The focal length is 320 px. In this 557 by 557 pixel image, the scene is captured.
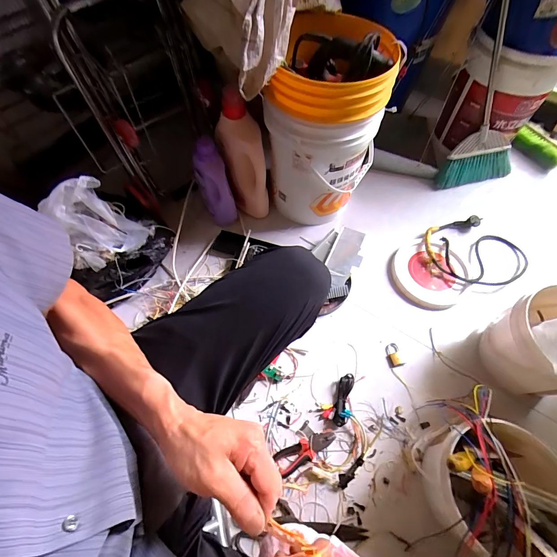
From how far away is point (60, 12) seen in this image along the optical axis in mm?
640

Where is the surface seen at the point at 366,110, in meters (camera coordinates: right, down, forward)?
(0.193, -0.369, 0.701)

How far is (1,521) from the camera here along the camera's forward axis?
0.194 meters

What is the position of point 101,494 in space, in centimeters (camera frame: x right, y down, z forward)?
(-14.1, 17.2, 25.6)

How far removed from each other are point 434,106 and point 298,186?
27.12 inches

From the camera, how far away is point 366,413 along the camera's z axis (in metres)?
0.768

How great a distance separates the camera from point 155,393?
1.052ft

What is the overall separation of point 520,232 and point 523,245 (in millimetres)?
63

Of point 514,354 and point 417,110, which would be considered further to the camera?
point 417,110

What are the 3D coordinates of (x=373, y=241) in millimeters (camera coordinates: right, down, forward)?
(292, -112, 982)

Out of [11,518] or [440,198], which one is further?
[440,198]

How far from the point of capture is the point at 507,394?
2.616 ft

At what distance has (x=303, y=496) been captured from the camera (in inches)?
26.78

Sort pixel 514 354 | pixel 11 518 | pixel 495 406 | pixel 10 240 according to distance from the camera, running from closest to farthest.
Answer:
pixel 11 518 → pixel 10 240 → pixel 514 354 → pixel 495 406

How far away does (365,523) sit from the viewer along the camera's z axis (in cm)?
65.7

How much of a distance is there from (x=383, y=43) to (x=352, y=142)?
216mm

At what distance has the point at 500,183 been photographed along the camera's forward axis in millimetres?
1482

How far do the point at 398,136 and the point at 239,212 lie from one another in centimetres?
64.5

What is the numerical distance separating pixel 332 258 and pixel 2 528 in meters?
0.858

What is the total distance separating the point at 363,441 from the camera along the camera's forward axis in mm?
725

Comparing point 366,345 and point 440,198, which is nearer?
point 366,345

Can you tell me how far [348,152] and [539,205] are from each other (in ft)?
4.055

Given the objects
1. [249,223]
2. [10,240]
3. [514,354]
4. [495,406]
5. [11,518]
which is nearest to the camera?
[11,518]
